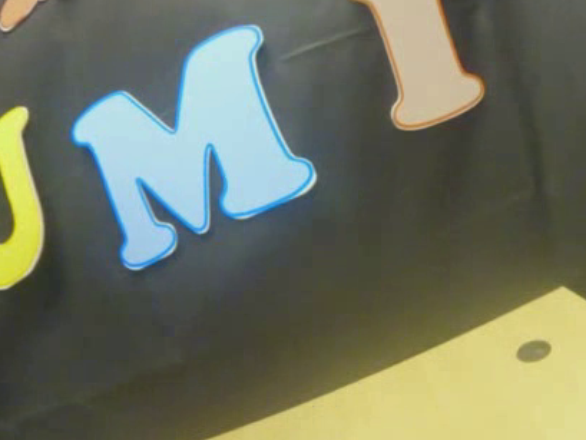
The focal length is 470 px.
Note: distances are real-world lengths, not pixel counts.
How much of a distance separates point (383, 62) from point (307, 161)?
0.684 ft

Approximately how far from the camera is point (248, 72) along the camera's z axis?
2.262 ft

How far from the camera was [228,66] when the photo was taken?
0.69 metres

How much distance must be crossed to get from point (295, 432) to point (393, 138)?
55.7 cm

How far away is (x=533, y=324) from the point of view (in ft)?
2.16

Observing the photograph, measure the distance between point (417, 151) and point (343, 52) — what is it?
0.712 feet

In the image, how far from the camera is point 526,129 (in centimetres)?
68.7

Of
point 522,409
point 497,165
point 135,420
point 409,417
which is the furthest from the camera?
point 135,420

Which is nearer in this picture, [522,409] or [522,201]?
[522,409]

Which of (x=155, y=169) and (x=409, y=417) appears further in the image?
(x=155, y=169)

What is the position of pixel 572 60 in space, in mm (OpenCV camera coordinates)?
(419, -313, 611)

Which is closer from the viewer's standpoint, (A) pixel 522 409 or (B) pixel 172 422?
(A) pixel 522 409

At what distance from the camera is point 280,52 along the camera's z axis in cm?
68.4

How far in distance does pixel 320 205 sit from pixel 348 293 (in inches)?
6.55

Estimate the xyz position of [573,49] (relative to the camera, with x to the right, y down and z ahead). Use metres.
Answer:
(0.419, -0.336, 0.606)

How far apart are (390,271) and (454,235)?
12.6cm

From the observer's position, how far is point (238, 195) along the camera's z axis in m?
0.71

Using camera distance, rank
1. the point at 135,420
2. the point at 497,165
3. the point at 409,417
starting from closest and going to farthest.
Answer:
the point at 409,417 < the point at 497,165 < the point at 135,420

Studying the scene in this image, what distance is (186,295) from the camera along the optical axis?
74.9 centimetres

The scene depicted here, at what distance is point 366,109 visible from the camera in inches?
27.24

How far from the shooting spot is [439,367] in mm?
681

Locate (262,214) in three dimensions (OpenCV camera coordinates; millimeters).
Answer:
(-48, -10, 719)

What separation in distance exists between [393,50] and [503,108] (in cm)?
21.5
